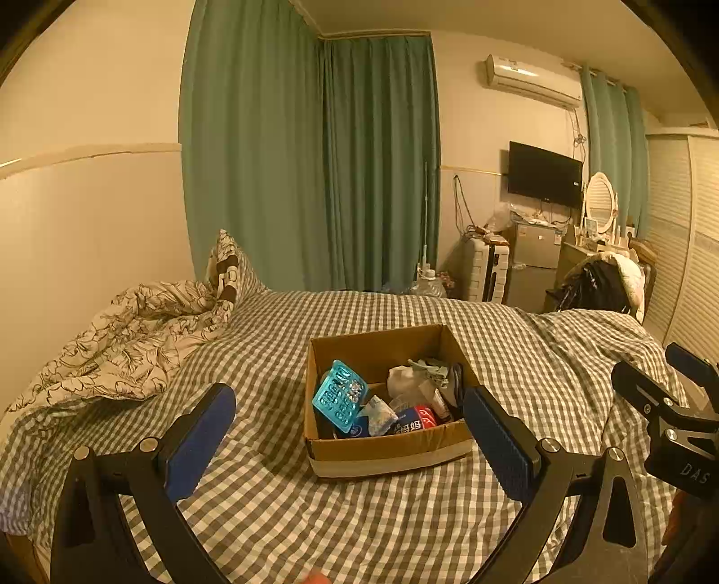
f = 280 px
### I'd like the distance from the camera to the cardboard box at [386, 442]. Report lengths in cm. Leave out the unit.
25.6

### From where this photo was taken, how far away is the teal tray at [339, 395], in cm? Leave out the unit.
36.1

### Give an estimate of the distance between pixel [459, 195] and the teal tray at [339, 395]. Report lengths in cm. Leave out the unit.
201.8

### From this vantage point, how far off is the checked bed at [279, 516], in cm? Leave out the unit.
22.4

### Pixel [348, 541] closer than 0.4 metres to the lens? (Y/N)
Y

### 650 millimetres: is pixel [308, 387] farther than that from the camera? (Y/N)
N

